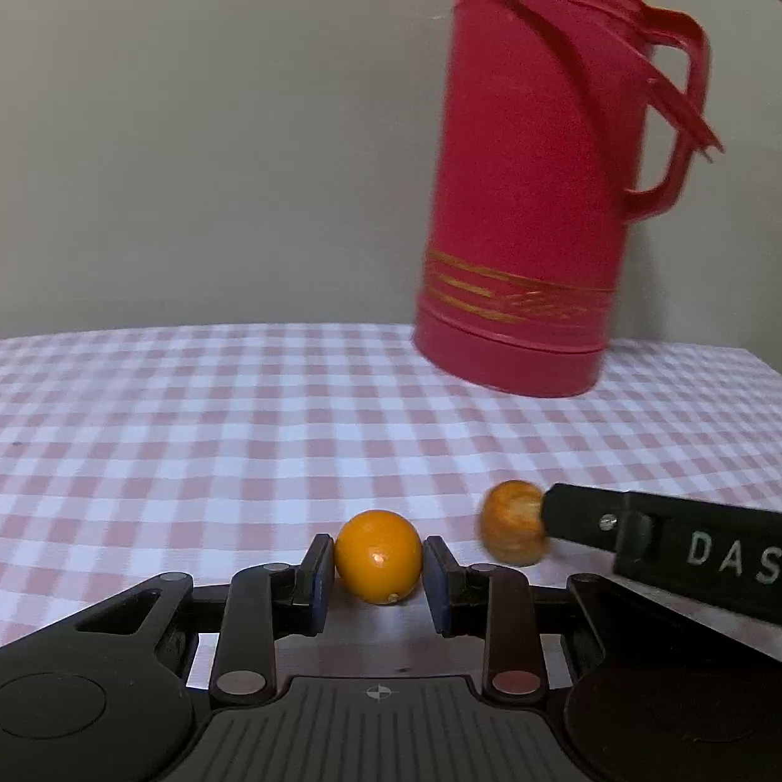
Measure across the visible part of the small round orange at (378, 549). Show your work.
Actual size ≈ 3.0 cm
Endpoints: (378, 510), (378, 605)
Size in pixels = 605 - 510 = 95 px
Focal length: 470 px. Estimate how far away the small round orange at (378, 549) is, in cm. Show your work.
Depth = focal length · actual size / size in pixels = 470 · 3.0 / 95 = 14.8 cm
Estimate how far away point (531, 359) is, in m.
0.29
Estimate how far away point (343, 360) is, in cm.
32.3
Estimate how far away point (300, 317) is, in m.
0.40
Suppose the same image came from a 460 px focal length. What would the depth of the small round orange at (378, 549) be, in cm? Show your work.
Depth = focal length · actual size / size in pixels = 460 · 3.0 / 95 = 14.5 cm
